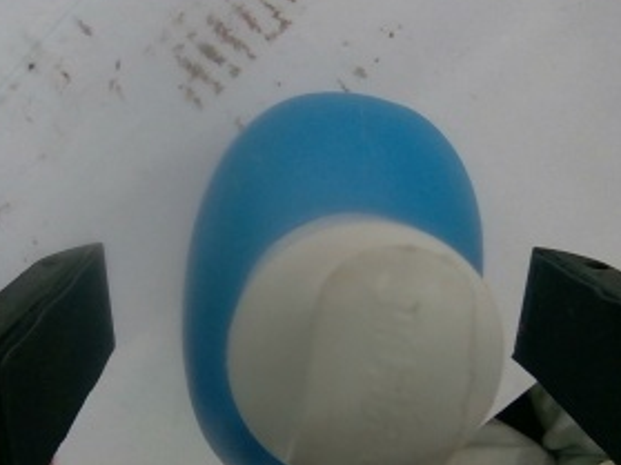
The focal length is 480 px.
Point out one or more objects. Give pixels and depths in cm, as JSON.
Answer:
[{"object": "bottle", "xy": [339, 301], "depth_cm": 5.0}, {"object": "white cap", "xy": [368, 352], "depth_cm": 4.9}]

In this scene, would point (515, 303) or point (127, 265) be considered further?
point (515, 303)

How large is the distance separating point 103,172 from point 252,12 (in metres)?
0.11

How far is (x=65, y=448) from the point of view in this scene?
249mm

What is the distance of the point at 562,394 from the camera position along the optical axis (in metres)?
0.09

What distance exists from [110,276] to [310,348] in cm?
21.4

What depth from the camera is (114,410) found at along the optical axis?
0.816 feet

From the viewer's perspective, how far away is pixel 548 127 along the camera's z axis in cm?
24.6

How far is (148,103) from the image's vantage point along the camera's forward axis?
228mm

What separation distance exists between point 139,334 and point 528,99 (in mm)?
227

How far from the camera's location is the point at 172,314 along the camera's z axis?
244mm

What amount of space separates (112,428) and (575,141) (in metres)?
0.28

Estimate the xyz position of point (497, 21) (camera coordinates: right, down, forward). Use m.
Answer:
(0.088, -0.100, 0.236)

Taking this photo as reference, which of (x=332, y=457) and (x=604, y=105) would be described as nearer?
(x=332, y=457)

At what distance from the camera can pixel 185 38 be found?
22.5 cm

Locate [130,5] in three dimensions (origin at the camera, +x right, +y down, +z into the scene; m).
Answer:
(-0.085, -0.107, 0.220)

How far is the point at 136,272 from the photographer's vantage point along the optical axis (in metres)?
0.24

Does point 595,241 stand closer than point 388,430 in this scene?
No
